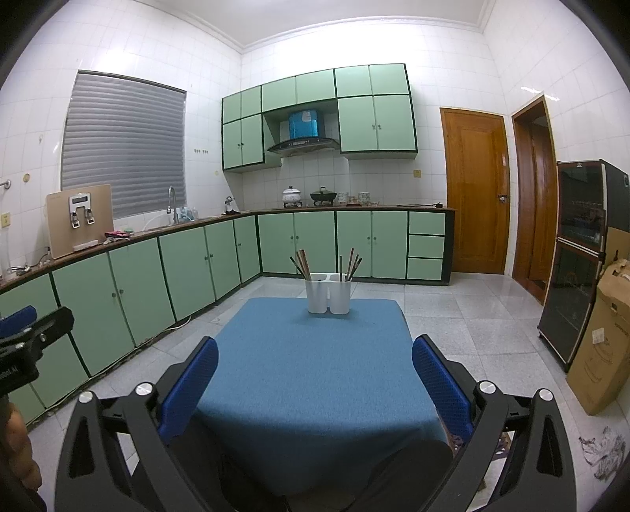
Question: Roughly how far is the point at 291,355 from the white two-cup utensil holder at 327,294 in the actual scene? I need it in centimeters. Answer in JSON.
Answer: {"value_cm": 26.2}

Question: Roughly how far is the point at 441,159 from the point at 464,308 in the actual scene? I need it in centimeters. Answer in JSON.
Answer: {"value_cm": 171.2}

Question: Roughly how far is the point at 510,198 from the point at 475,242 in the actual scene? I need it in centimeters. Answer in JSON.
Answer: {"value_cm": 76.0}

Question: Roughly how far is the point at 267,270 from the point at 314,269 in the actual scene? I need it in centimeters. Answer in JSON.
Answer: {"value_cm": 60.1}

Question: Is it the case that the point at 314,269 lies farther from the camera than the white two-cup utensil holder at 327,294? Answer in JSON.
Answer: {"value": true}

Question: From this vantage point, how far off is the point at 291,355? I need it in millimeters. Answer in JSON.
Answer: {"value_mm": 593}

